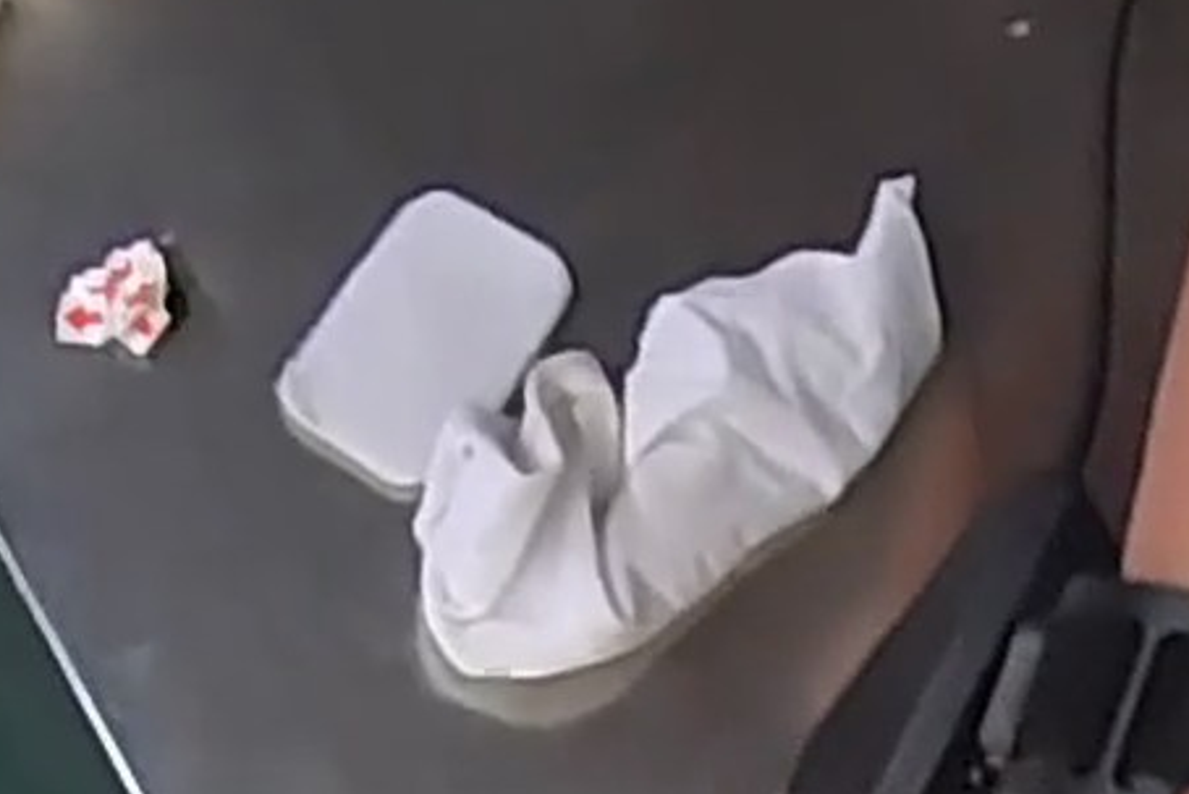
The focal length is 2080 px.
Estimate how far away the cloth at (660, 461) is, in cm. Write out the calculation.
Edges: (419, 599), (942, 320)
Real span: about 11.1 cm
Span in the image = sqrt((942 - 419)^2 + (599 - 320)^2) = 593 px
Depth = focal length * real span / span in the image = 2080 * 11.1 / 593 = 38.9 cm
